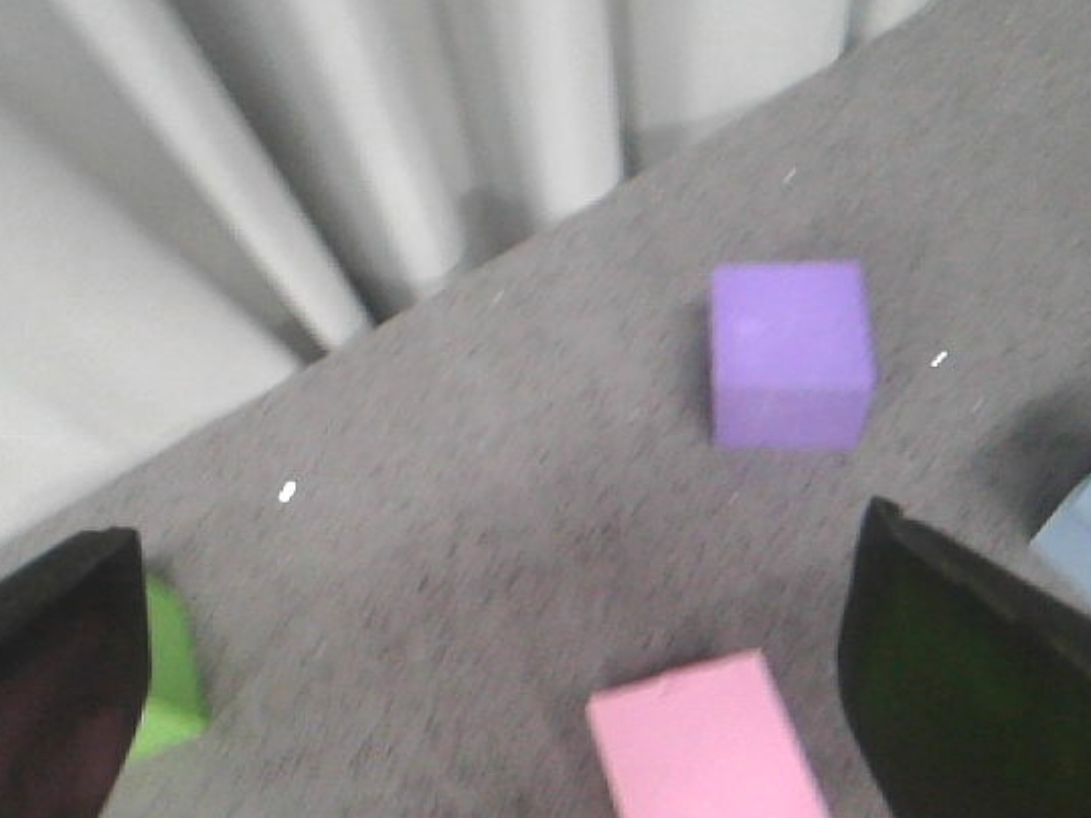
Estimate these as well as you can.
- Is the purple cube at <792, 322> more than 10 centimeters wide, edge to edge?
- no
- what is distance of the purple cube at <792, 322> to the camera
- 40.2 centimeters
